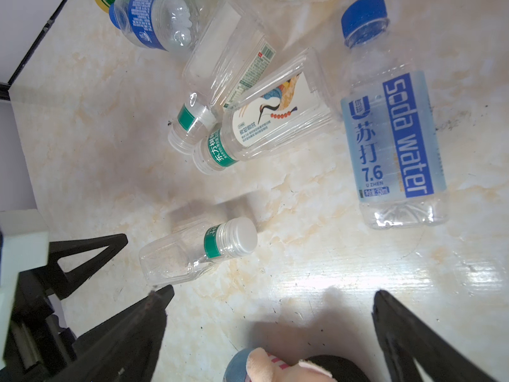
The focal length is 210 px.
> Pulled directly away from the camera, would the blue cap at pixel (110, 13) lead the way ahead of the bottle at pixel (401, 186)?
yes
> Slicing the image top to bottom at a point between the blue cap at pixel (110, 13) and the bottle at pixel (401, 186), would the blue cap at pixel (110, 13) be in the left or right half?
left
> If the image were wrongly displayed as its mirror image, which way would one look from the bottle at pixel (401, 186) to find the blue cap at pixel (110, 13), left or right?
right
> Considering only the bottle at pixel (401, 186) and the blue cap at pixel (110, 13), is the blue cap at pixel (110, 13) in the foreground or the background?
the background
